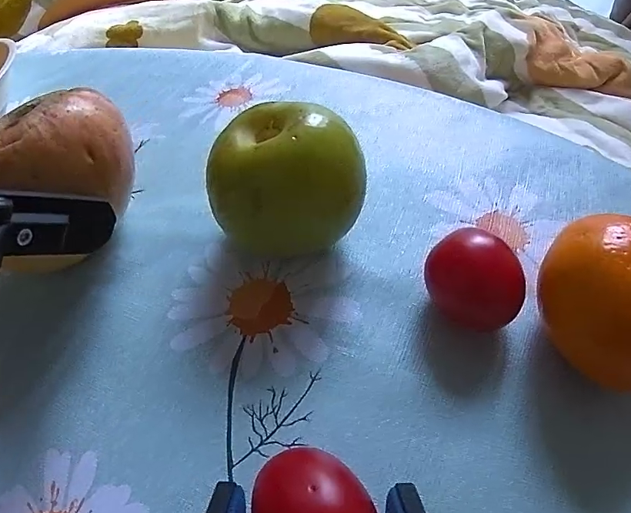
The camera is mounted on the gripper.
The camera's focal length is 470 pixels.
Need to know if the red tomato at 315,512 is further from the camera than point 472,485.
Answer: no
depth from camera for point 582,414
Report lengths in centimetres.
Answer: Roughly 13.0 centimetres.
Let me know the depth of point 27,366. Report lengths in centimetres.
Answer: About 14.4 centimetres.
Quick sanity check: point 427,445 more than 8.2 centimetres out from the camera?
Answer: yes
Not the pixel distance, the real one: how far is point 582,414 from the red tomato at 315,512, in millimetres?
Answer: Somewhere around 96 millimetres.
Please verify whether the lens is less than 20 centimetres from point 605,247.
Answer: yes
